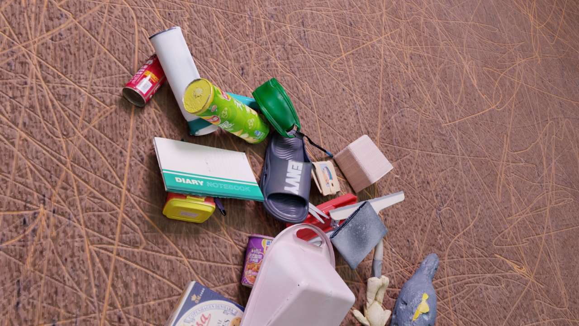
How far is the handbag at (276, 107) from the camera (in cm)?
95.7
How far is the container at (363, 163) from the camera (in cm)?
105.1
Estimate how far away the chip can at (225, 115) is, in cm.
87.0
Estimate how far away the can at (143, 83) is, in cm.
88.0
